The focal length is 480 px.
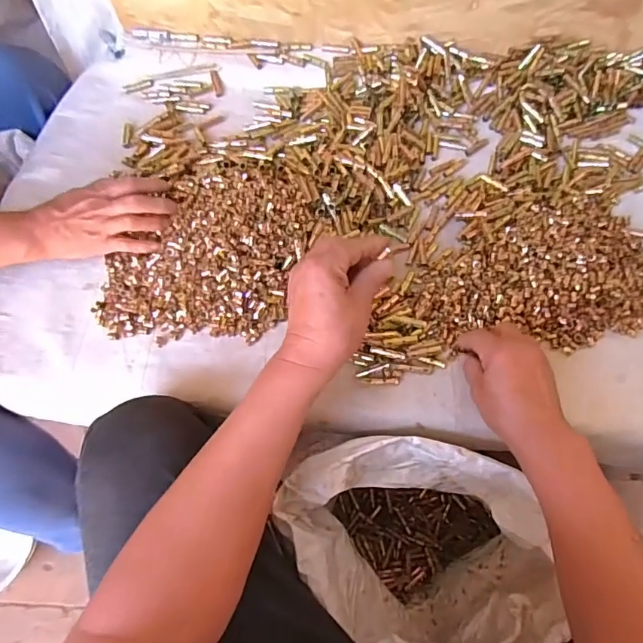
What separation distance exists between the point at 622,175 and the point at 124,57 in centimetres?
75.2

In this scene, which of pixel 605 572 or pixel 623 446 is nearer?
pixel 605 572

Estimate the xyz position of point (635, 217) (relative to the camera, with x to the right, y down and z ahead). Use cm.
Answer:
(42.0, -13.7, 59.8)

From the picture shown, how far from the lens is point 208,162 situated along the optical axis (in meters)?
0.642

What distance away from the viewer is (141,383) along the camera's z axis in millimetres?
531

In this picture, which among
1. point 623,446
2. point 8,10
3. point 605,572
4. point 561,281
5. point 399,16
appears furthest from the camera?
point 8,10

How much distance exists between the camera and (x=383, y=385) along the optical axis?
51.0cm

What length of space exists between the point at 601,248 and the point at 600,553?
34.4cm

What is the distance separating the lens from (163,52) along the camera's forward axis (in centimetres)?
76.7

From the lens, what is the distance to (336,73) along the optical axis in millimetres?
725

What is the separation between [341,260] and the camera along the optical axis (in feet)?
1.312

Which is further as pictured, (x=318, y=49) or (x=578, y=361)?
(x=318, y=49)

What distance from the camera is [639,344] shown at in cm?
50.3

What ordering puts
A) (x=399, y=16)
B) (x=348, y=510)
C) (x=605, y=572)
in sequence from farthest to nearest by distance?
(x=348, y=510), (x=399, y=16), (x=605, y=572)

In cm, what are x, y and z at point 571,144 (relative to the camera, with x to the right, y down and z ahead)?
(35.5, -24.8, 64.5)

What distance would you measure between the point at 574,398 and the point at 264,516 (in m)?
0.355

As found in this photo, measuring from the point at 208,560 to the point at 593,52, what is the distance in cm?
81.1

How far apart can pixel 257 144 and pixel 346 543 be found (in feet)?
1.767

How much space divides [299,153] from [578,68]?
0.428 m

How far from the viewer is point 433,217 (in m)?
0.610

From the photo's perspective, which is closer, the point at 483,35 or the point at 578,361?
the point at 578,361

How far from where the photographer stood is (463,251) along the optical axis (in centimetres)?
57.1

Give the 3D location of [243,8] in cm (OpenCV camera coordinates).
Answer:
(-10.8, -45.2, 71.9)
